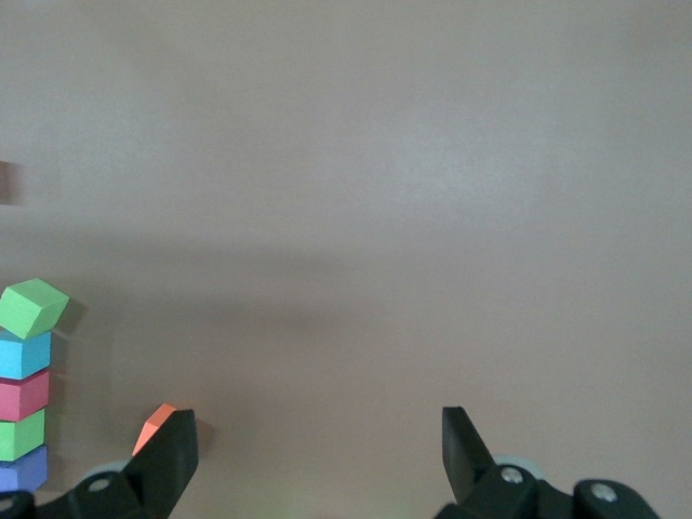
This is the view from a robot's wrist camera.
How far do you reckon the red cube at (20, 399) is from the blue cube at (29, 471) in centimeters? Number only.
14.9
